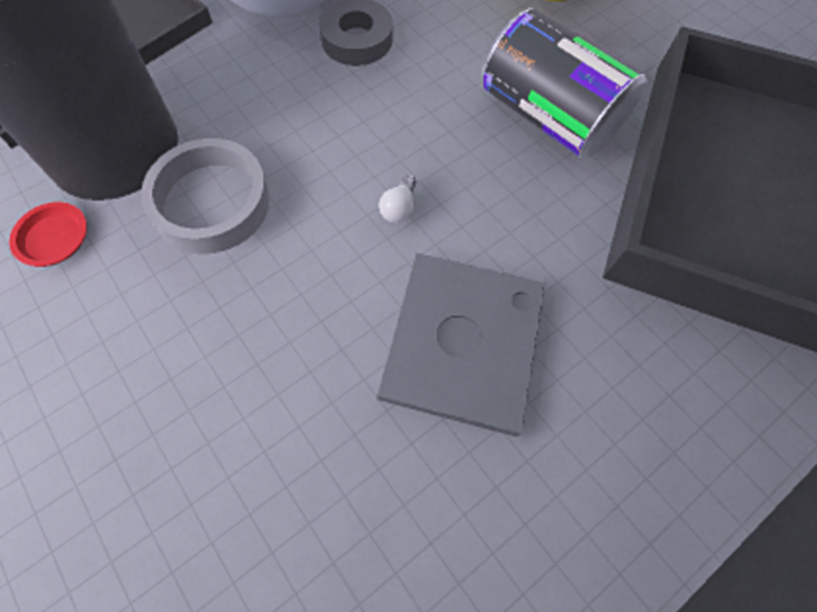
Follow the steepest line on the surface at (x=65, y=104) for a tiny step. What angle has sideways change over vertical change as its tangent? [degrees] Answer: about 0 deg
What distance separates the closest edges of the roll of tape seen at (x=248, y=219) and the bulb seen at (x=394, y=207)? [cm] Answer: about 8.9 centimetres
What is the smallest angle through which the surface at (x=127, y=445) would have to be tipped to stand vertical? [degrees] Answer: about 90 deg
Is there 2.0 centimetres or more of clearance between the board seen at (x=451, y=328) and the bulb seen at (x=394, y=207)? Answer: yep
